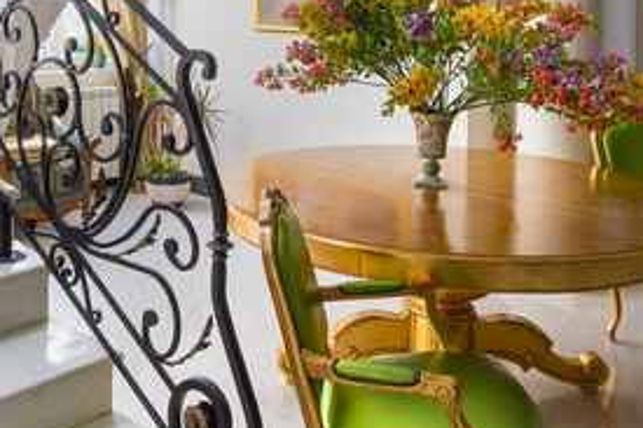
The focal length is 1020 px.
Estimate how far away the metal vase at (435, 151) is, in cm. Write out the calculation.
Opposite edges: (433, 113), (427, 190)
True span ~ 24.1 cm
Span in the image = sqrt((433 - 427)**2 + (190 - 113)**2) = 77 px
Depth = focal length * true span / span in the image = 1020 * 24.1 / 77 = 319.2 cm
